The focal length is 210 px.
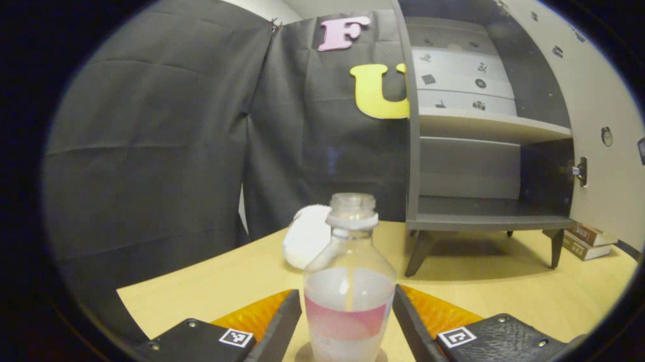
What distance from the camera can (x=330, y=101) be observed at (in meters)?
0.870

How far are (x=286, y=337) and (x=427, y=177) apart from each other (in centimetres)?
56.0

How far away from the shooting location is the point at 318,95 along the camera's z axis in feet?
2.925

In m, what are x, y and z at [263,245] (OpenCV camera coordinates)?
(-0.179, 0.215, 0.566)

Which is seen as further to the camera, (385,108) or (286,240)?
(385,108)

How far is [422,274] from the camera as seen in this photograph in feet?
1.162

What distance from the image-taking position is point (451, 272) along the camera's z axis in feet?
1.108

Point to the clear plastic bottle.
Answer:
(349, 289)

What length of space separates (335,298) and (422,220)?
0.268 m

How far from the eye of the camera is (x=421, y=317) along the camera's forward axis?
8.5 centimetres

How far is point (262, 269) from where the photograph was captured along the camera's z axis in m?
0.422

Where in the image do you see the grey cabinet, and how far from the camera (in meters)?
(483, 122), 0.266 meters

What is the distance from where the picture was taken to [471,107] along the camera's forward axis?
0.485 m

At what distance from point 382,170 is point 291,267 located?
55.0 centimetres

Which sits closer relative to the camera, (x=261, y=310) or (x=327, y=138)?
(x=261, y=310)

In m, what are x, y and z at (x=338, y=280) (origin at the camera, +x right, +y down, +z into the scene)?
(0.008, 0.069, 0.113)

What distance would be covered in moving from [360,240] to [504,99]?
2.404 ft

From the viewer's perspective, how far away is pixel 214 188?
84.7 centimetres
